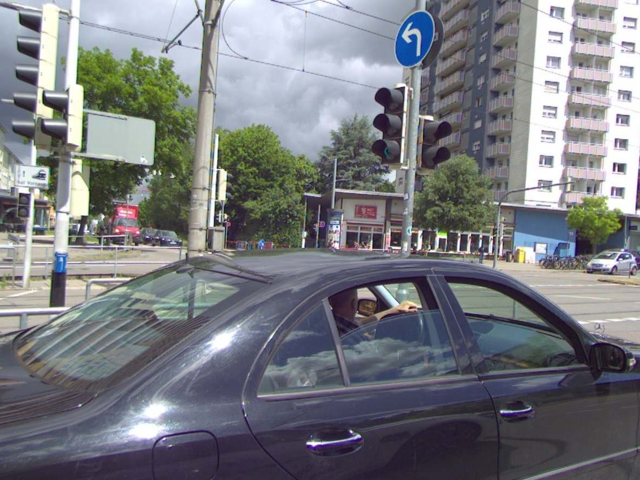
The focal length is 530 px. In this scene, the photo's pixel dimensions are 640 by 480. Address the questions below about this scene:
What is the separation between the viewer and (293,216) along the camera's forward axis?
188ft

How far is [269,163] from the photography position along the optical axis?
6055 cm

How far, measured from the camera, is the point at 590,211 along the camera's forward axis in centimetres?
4427

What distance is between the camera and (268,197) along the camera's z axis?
190ft

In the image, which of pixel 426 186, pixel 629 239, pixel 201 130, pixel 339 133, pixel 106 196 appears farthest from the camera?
pixel 339 133

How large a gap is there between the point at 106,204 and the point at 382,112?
25524 mm

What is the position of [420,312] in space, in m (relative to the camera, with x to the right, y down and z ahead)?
(0.69, 0.48, 3.77)

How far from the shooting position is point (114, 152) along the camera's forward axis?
5.67 meters

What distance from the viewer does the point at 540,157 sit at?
2532 inches

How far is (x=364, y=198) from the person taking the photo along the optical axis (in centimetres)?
5743

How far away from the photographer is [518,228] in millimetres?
59741

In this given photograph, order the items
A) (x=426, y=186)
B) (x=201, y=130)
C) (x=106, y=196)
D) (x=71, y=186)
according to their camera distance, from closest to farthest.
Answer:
1. (x=71, y=186)
2. (x=201, y=130)
3. (x=106, y=196)
4. (x=426, y=186)

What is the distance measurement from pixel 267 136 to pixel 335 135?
57.0ft

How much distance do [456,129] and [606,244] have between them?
24.8 m

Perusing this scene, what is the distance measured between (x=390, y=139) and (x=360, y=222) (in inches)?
2038

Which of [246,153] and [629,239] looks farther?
[629,239]

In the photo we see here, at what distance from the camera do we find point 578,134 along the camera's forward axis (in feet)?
215

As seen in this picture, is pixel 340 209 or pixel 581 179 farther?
pixel 581 179

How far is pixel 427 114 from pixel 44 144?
13.7ft

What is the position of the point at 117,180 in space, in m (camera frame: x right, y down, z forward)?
(-10.42, -2.95, 26.55)

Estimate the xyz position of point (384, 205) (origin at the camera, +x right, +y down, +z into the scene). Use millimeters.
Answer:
(6654, -3486, 56899)

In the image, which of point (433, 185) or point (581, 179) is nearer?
point (433, 185)

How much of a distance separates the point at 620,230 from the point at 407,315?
61.7 meters
